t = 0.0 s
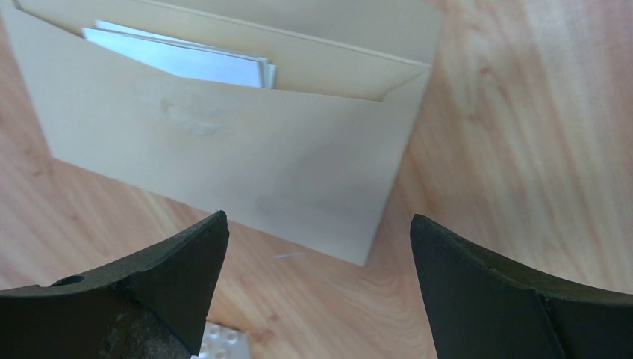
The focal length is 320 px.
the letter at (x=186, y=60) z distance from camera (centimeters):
15.1
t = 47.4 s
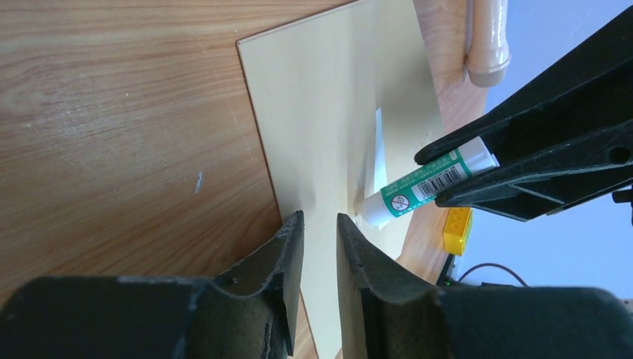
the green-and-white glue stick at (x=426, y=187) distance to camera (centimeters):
17.0
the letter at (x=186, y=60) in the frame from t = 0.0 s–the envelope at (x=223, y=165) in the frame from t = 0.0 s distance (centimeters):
5.5
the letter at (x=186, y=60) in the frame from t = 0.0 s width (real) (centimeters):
1.8
